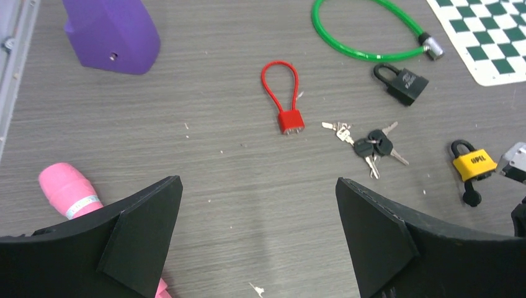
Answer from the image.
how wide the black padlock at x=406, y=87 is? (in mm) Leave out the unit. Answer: 50
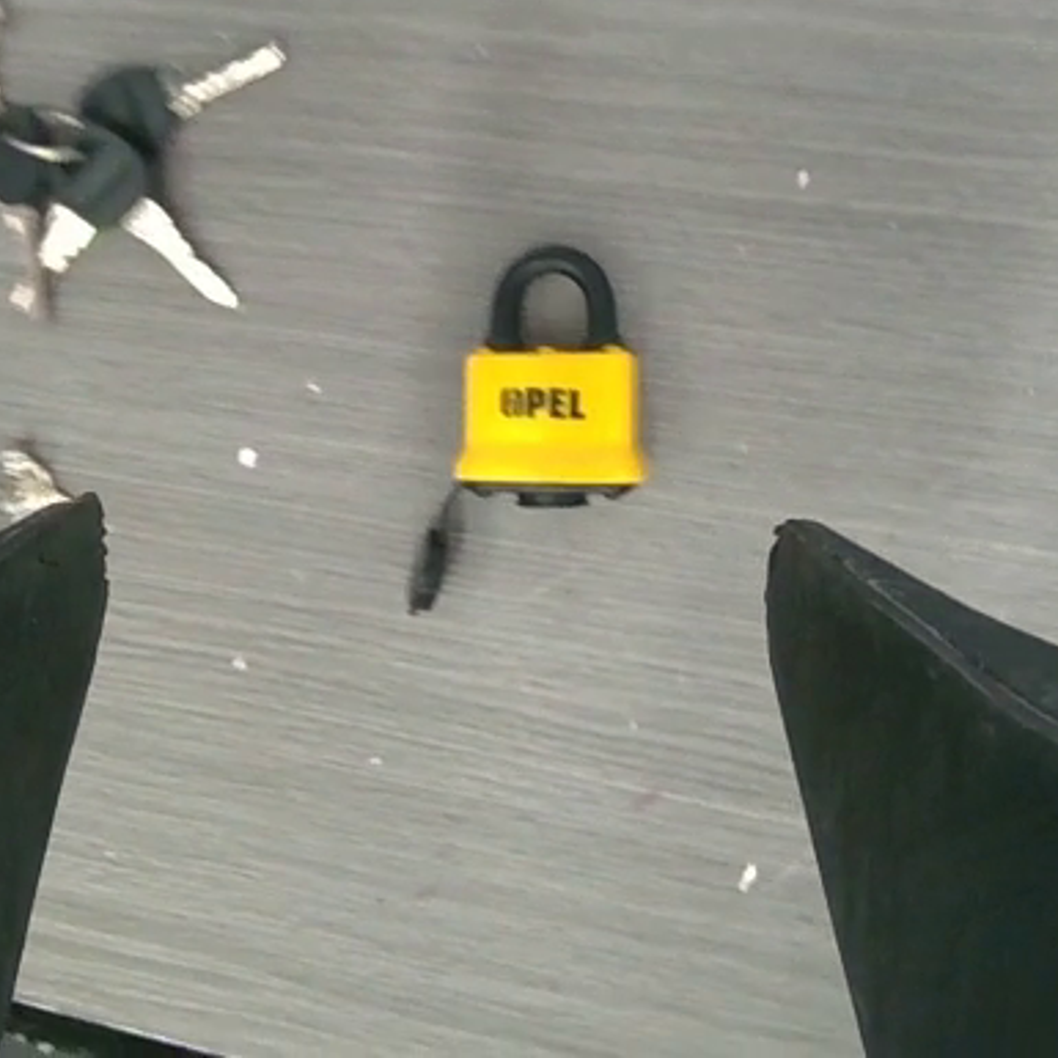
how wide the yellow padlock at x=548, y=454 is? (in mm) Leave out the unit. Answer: 44
